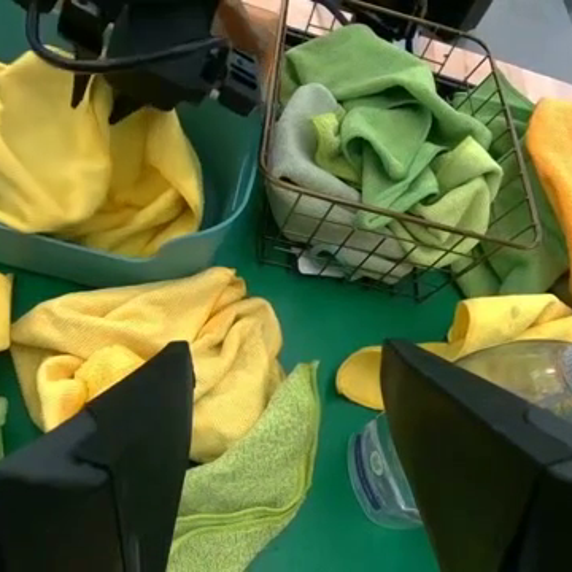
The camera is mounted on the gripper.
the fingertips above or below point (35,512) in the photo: above
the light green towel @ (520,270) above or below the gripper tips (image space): above
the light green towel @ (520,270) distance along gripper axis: 35.3 centimeters
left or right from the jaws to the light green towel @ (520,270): right
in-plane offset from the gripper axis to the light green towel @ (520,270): right: 25.4 centimeters, then down: 10.0 centimeters
